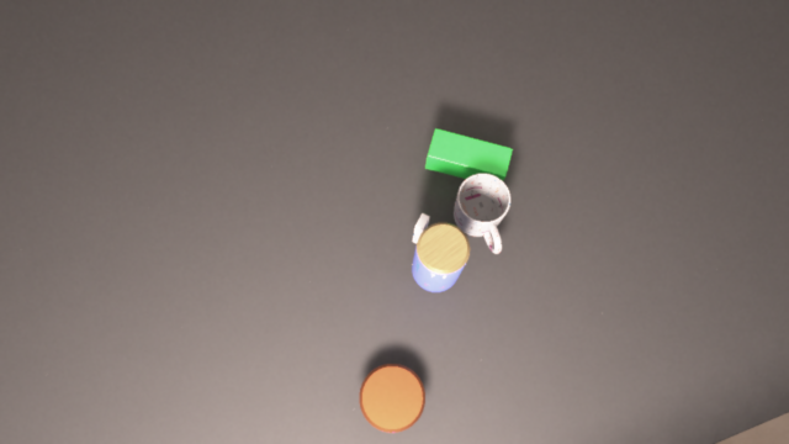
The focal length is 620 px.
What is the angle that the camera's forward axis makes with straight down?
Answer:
17 deg
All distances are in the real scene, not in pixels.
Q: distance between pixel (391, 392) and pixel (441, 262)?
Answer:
18.4 cm
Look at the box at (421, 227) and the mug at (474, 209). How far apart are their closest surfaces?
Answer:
4.4 cm
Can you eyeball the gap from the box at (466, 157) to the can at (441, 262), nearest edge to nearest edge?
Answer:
11.1 cm
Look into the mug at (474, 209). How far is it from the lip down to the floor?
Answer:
6.6 cm
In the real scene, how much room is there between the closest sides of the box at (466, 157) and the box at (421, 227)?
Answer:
9.4 cm
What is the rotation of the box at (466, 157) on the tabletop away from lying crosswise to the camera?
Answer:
16 deg
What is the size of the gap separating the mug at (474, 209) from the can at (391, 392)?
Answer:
19.3 cm
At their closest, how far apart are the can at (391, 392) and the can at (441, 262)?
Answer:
11.0 cm
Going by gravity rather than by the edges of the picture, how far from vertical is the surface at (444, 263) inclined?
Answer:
89 deg
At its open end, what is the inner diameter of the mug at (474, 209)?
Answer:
6.7 cm
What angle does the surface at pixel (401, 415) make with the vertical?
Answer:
90 deg
